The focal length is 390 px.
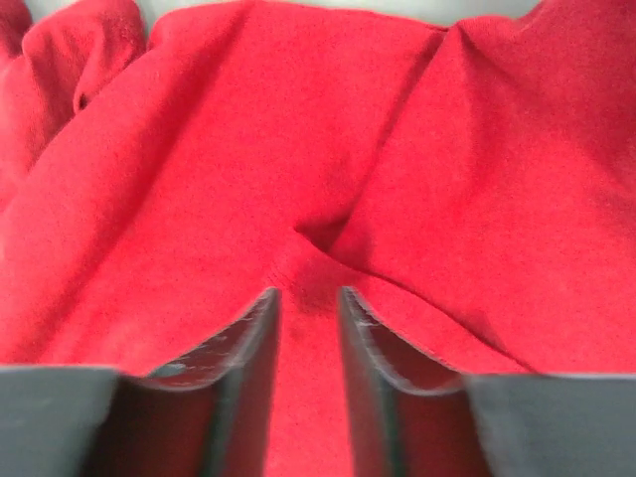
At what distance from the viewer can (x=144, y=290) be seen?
0.193 meters

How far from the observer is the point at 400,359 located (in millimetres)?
82

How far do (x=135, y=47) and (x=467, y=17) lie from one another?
14.2 centimetres

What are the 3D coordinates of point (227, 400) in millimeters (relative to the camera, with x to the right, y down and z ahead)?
(-15, 25, 62)

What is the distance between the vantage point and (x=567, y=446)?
0.030m

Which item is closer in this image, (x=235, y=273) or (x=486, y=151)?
(x=486, y=151)

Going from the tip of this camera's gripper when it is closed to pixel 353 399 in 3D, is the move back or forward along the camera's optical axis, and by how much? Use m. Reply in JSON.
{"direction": "back", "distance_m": 0.041}

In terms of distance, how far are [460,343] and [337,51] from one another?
5.42 inches

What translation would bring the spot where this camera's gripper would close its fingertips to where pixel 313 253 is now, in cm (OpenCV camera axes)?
(0.2, -1.5, 2.7)

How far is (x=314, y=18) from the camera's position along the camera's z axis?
0.165 metres

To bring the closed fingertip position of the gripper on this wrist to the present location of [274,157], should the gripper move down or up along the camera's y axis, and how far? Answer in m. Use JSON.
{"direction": "up", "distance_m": 0.058}

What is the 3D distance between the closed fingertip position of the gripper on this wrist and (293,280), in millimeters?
31

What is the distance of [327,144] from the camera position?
171 mm

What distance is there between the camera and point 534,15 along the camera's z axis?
15.1 cm

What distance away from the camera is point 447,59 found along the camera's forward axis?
0.156m

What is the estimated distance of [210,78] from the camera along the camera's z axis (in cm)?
17.2

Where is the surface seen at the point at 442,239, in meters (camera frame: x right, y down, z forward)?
(0.054, -0.001, 0.168)

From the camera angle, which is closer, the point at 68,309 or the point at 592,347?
the point at 592,347

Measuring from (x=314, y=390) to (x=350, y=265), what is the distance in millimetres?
63

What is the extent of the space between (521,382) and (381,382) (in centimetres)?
3.6

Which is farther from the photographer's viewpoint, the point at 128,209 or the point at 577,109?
the point at 128,209

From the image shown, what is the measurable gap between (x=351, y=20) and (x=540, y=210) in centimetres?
11.2

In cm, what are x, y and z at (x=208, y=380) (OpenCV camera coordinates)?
(-1.9, 2.4, 6.7)

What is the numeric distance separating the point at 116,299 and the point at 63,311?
2.5 cm

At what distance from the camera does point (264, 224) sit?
7.08 inches
